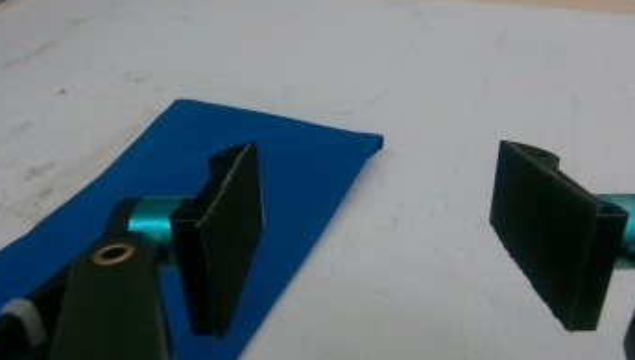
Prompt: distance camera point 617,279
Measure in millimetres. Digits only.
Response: 181

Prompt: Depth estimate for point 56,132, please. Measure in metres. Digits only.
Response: 0.345

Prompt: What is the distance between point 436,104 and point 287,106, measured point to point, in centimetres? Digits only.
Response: 11.4

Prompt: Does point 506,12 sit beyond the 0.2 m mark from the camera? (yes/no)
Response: yes

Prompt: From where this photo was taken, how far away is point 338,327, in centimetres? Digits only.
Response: 19.0

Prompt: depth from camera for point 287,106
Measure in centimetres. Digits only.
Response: 31.6

